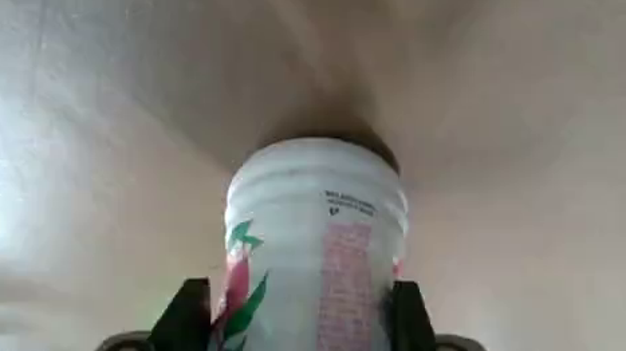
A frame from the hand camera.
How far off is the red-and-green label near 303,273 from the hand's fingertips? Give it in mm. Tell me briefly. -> Around 27mm to the red-and-green label near 303,273.
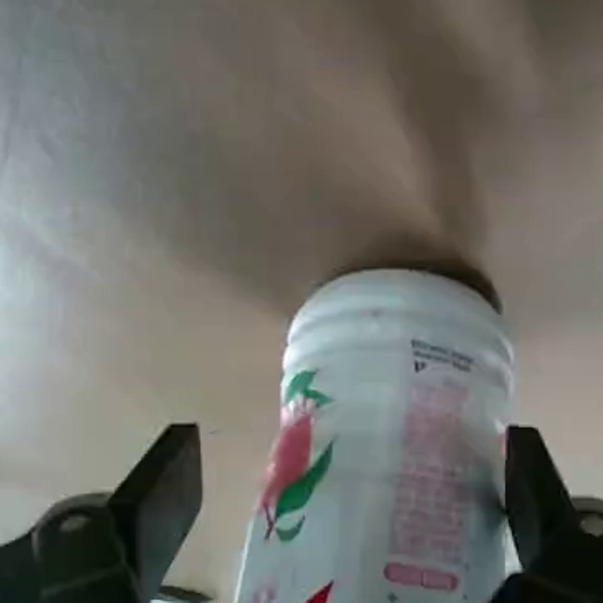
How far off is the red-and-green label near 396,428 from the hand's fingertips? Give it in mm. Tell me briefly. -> Around 20mm to the red-and-green label near 396,428.
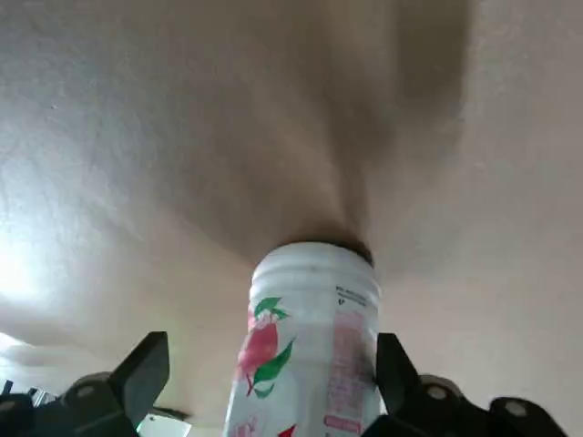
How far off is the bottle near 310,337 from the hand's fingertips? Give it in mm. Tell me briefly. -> Around 29mm to the bottle near 310,337.
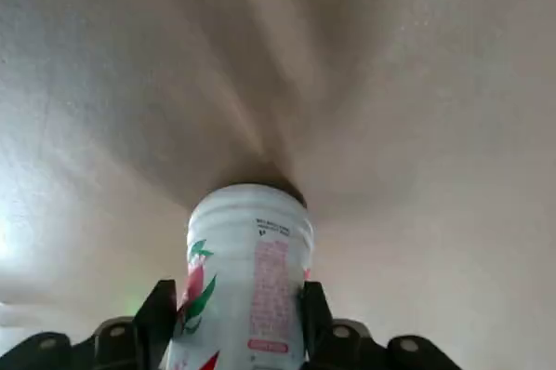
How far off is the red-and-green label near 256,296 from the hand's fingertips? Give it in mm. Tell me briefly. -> Around 24mm to the red-and-green label near 256,296.
